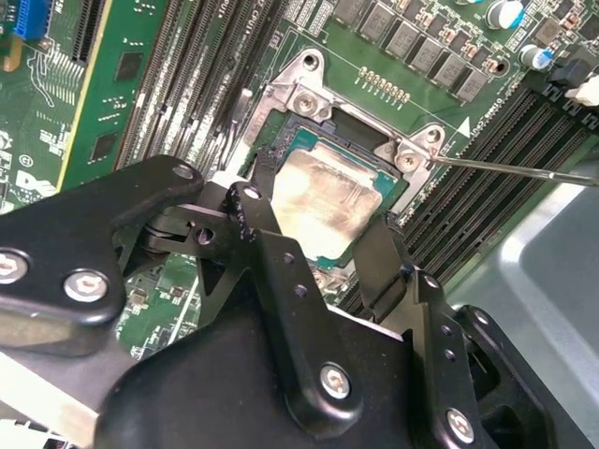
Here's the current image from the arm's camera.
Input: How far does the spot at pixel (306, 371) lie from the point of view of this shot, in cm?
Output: The depth is 6.1 centimeters.
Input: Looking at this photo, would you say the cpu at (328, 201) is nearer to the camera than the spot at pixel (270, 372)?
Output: no
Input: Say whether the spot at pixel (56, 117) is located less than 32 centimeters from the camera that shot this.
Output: yes
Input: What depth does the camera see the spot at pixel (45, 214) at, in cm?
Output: That's 6.9 centimeters.
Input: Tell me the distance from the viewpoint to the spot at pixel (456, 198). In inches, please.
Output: Roughly 6.3 inches from the viewpoint.
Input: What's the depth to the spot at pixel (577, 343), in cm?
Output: Roughly 13.0 centimeters from the viewpoint.
